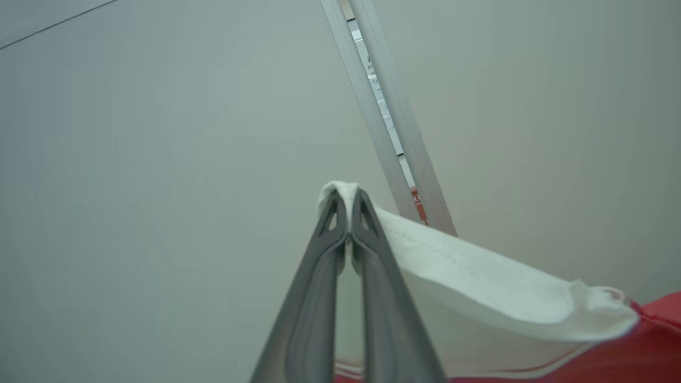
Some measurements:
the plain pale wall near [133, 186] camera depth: 0.403 m
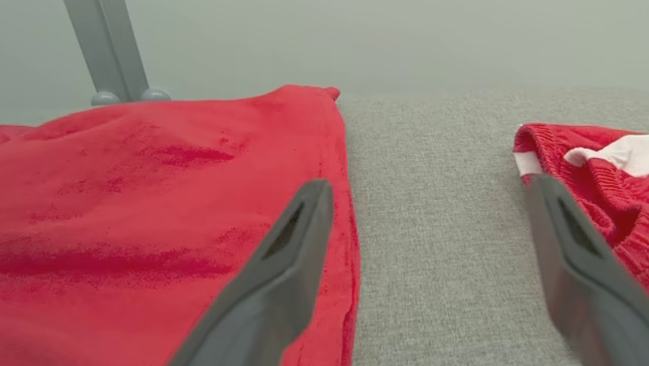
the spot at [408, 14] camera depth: 0.651 m
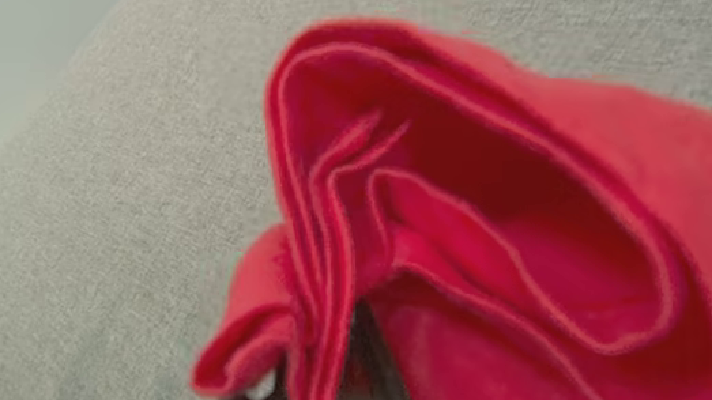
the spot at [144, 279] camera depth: 0.264 m
